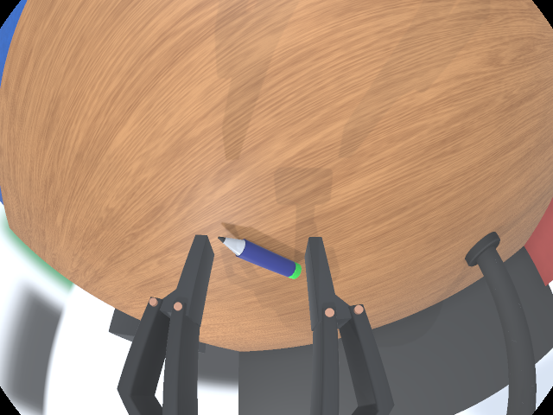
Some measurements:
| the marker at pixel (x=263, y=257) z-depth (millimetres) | 194 |
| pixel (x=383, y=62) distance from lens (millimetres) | 92 |
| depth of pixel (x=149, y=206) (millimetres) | 165 |
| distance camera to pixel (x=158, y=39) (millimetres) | 77 |
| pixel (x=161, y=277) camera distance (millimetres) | 259 |
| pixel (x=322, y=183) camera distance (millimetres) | 156 |
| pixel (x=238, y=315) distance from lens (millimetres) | 366 |
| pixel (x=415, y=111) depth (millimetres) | 112 |
